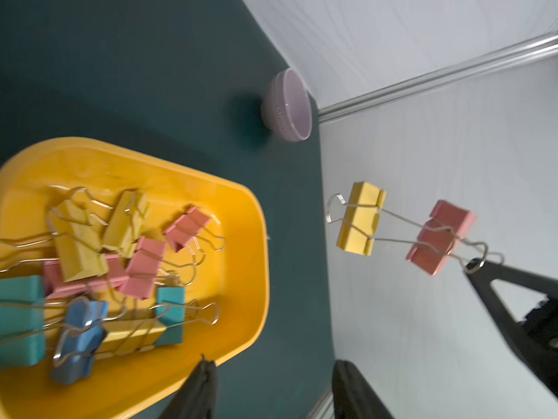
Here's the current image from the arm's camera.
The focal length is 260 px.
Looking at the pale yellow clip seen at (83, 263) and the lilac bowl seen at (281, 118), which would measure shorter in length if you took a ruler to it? The pale yellow clip.
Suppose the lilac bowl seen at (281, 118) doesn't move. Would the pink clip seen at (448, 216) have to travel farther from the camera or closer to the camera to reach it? Farther.
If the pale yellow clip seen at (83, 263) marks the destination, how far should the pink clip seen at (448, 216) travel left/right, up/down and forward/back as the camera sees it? Left by 10.1 inches, down by 1.2 inches and back by 0.5 inches.
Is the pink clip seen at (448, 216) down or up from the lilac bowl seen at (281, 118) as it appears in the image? Down.
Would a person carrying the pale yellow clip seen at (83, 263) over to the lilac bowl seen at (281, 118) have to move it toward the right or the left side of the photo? Right.
